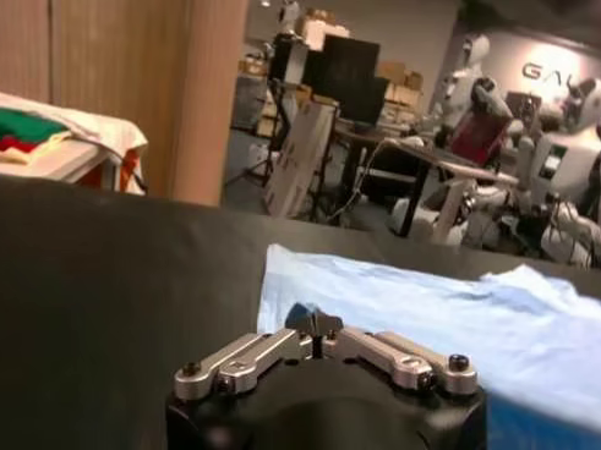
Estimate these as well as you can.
In the depth comparison of the point at (223,91) and the cloth @ (419,306), the closer one is the cloth @ (419,306).
In the depth comparison of the point at (32,401) and the point at (85,93), the closer one is the point at (32,401).
In the depth comparison of the point at (463,122) and the point at (382,29), the closer one is the point at (463,122).
In the depth comparison of the point at (96,358) and the point at (591,124), the closer one is the point at (96,358).
